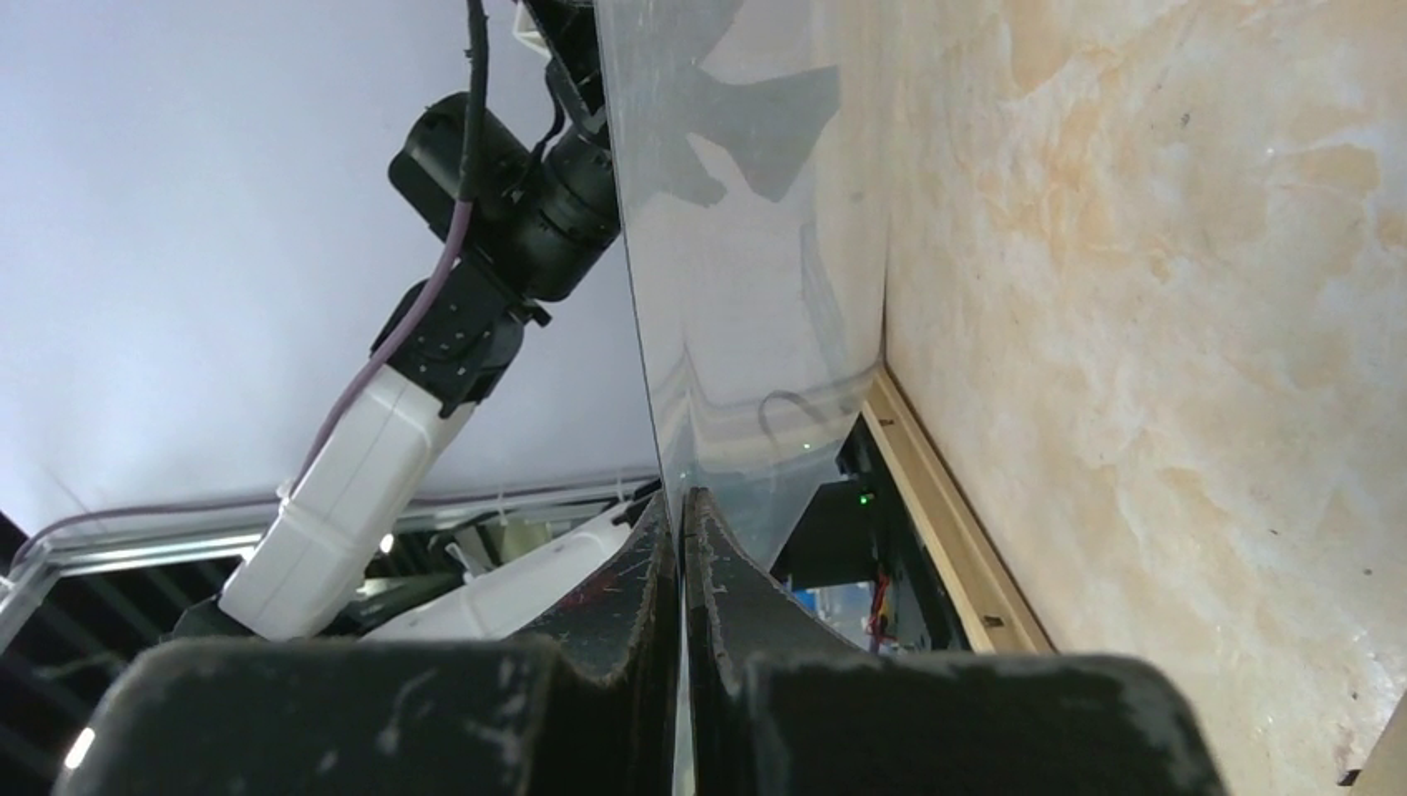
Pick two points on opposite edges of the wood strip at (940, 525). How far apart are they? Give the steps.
Real size ≈ 2.3 cm
Opposite edges: (922, 537), (969, 509)
Apparent size = √((969 - 922)² + (537 - 509)²) = 55 px
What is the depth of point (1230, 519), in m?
0.137
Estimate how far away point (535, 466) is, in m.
0.810
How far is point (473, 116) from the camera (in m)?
0.373
